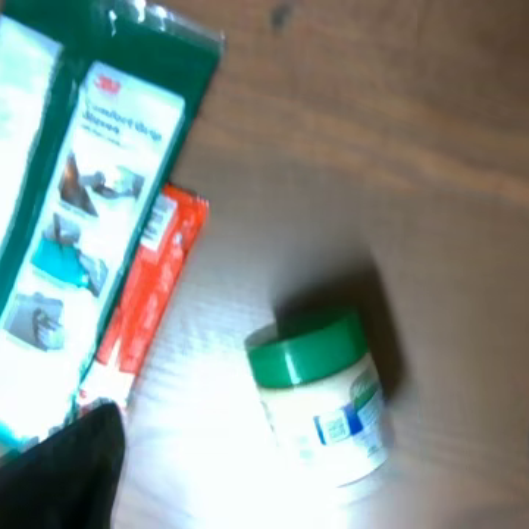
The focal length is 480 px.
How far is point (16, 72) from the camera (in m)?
0.292
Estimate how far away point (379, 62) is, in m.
0.283
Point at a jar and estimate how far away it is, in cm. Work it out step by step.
Pixel: (322, 396)
Edges: (266, 418), (379, 380)
Size in pixels = sqrt((379 - 266)^2 + (418 - 380)^2) = 119 px
True size ≈ 6.4 cm
Depth = focal length * true size / size in pixels = 480 * 6.4 / 119 = 25.8 cm
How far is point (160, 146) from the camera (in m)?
0.289
